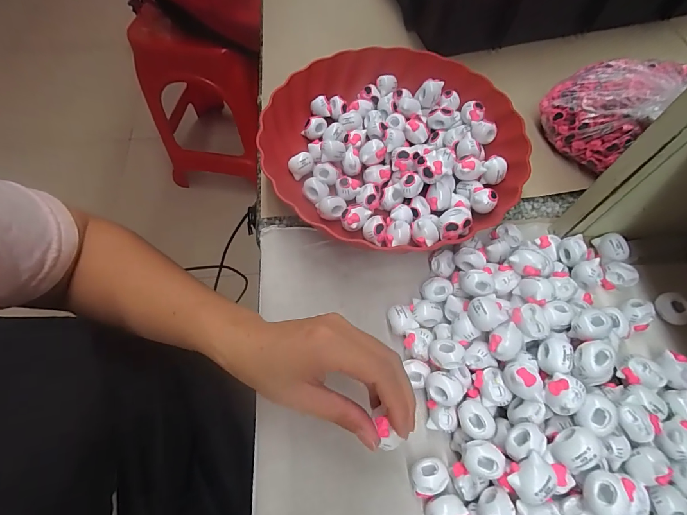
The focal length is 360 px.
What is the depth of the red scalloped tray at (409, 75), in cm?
35.5
